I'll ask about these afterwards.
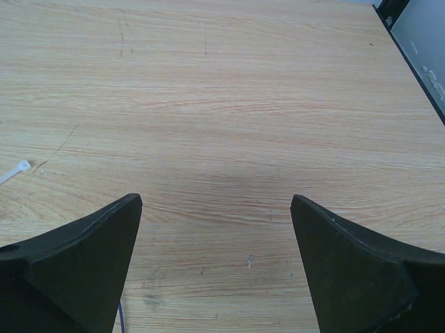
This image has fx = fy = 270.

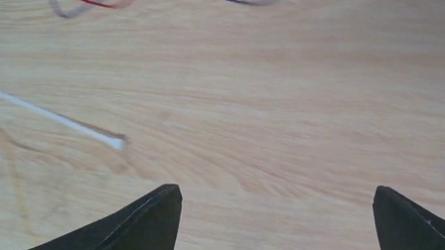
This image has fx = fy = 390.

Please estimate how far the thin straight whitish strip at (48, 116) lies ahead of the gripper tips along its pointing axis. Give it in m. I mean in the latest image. 0.155
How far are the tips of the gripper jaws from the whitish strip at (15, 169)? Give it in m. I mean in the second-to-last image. 0.184
